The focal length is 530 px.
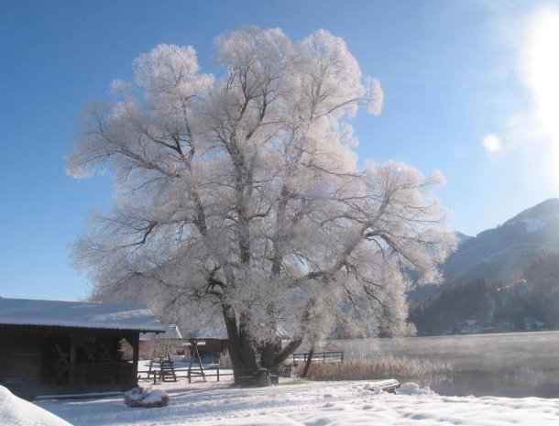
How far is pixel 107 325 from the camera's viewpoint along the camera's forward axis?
18188mm

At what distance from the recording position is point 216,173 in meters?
21.9

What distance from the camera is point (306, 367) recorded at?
2950cm

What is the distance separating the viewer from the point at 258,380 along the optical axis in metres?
21.8

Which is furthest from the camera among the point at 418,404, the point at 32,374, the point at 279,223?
the point at 279,223

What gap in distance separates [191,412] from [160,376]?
14.5 m

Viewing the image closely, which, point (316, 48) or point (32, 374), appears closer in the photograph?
point (32, 374)

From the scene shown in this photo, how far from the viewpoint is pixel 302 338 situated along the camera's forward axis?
78.4ft

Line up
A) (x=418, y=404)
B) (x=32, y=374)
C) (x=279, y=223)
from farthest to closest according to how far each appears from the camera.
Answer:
(x=279, y=223) → (x=32, y=374) → (x=418, y=404)

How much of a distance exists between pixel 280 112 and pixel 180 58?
17.6 feet

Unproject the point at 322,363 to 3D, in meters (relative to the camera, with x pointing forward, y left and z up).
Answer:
(31.80, -2.55, -9.00)

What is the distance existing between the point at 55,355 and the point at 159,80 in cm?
1264

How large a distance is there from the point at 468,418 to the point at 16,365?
1443 centimetres

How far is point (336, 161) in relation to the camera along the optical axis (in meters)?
23.4

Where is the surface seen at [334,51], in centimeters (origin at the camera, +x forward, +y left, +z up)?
(2483, -255, 754)

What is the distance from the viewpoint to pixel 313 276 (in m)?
22.6

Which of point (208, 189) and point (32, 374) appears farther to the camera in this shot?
point (208, 189)

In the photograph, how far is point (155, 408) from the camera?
50.7 ft

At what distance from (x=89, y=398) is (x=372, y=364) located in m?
16.8

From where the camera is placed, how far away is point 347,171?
2380 centimetres

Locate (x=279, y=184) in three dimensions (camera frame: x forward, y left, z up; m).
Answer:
(22.64, -0.02, 1.21)

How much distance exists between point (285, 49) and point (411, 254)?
36.0ft

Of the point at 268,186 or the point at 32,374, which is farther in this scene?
the point at 268,186
